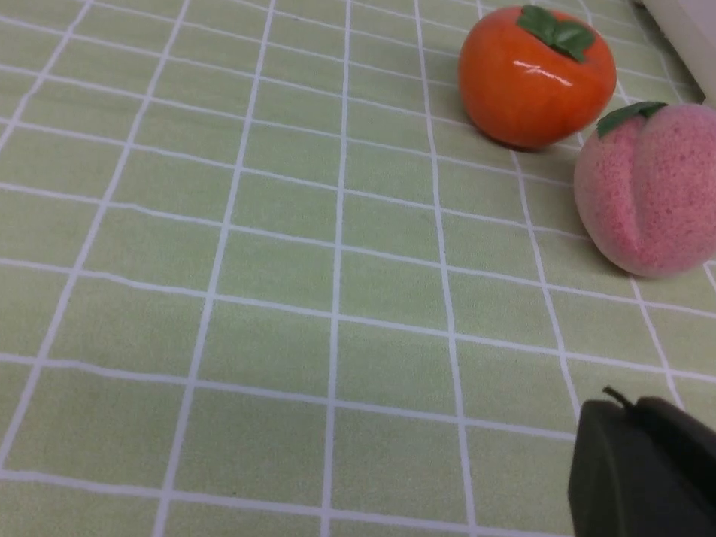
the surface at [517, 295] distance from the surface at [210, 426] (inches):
6
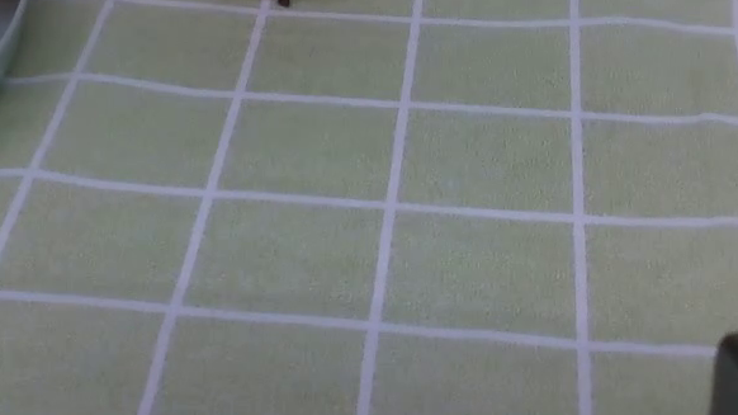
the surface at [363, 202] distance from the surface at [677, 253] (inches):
3
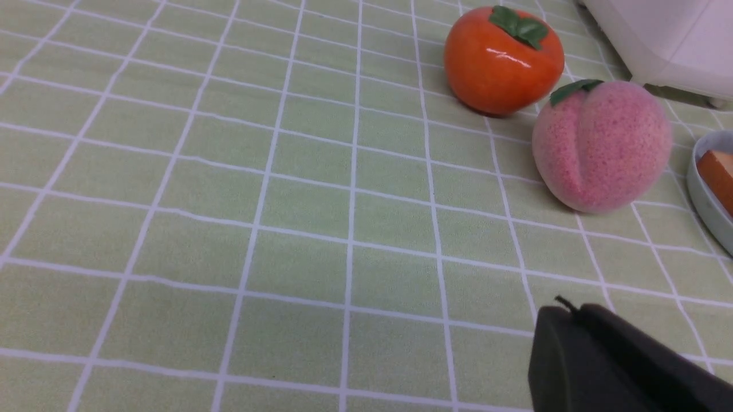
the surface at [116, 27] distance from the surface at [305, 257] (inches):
9
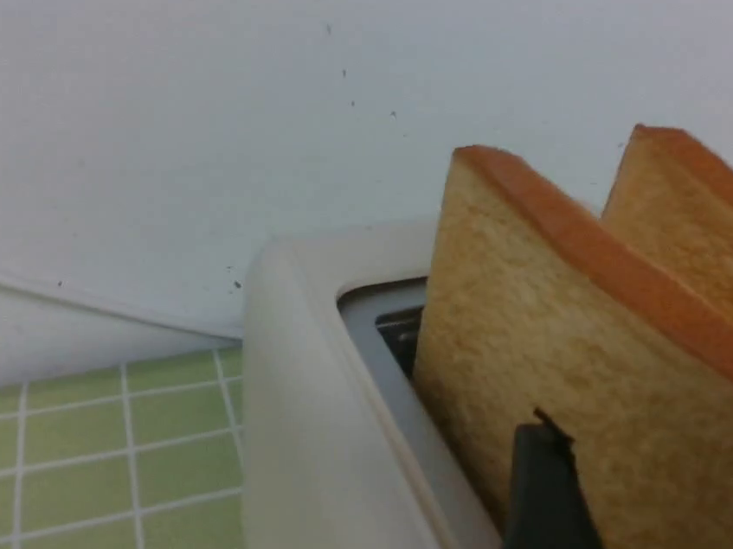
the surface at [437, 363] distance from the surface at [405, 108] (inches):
10
